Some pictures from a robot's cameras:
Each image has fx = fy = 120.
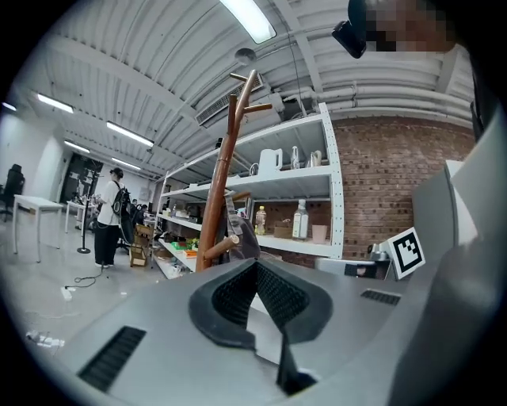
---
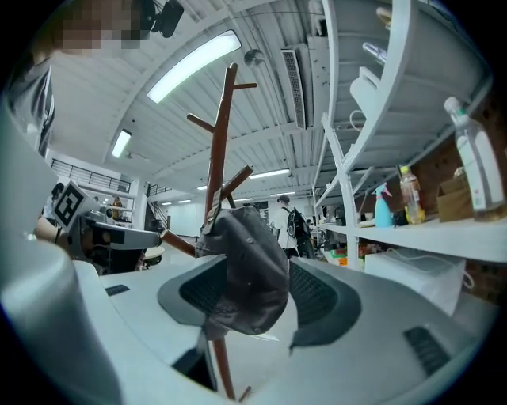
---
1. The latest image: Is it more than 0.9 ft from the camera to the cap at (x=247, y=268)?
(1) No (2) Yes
(1) No
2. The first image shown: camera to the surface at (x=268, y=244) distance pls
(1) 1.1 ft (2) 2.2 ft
(2) 2.2 ft
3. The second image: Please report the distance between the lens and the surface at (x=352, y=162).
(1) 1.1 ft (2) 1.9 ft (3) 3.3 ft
(2) 1.9 ft
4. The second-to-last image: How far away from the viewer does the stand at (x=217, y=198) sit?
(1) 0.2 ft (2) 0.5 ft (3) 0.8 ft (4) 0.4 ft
(3) 0.8 ft
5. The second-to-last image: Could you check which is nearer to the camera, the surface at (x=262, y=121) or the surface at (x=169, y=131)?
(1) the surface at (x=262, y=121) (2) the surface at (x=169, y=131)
(1) the surface at (x=262, y=121)
